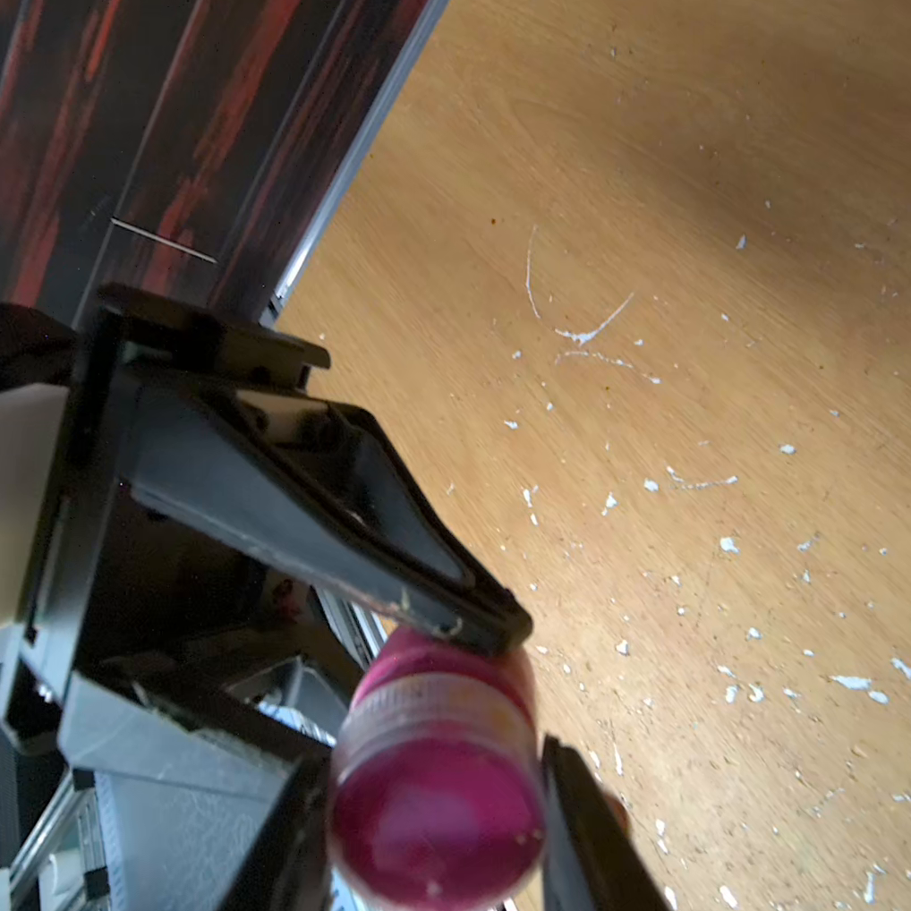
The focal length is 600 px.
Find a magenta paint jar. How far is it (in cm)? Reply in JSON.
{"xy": [433, 796], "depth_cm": 7.9}
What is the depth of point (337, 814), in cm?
8.1
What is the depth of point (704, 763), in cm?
29.8
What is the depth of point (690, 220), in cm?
34.0
